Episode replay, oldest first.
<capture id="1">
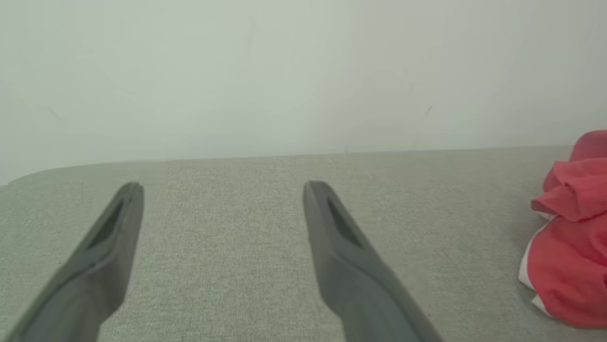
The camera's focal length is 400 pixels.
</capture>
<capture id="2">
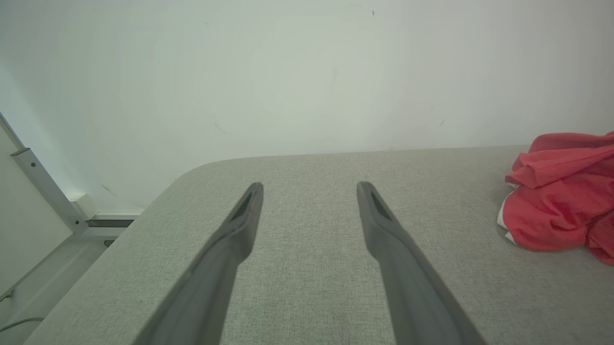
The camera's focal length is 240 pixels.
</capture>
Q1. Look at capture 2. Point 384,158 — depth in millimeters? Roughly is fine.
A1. 416 mm

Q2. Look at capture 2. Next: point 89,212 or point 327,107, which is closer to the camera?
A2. point 327,107

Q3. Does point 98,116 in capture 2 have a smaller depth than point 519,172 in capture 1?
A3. no

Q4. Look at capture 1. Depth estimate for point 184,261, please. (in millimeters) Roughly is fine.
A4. 293 mm

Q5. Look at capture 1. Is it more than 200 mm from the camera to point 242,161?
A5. yes

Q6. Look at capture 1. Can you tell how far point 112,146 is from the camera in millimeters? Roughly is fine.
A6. 595 mm

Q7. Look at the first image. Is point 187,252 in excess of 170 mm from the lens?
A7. yes

